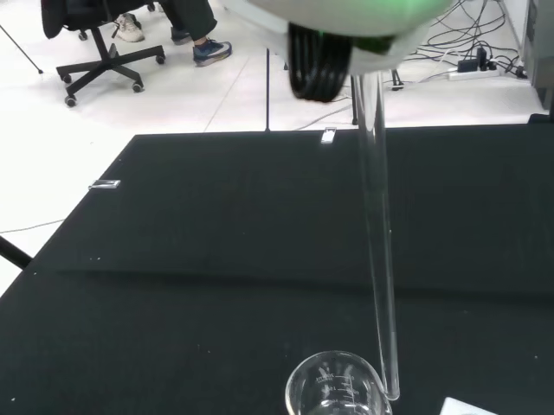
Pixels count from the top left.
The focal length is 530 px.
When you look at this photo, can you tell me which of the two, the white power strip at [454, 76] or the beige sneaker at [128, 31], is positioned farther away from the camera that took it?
the beige sneaker
